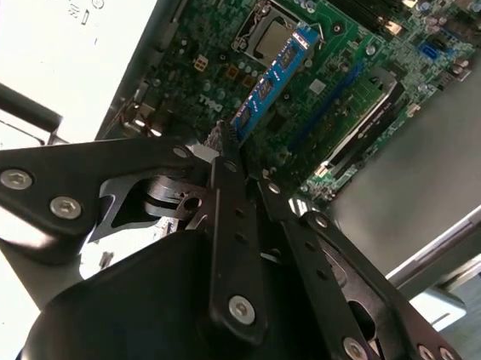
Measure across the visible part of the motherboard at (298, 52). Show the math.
Real size ~ 24.7 cm
Opposite edges: (186, 4), (422, 105)
Size in pixels = sqrt((422 - 186)**2 + (105 - 4)**2) = 257 px
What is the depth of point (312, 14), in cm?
29.6
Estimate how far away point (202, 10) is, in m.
0.299
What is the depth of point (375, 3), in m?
0.282
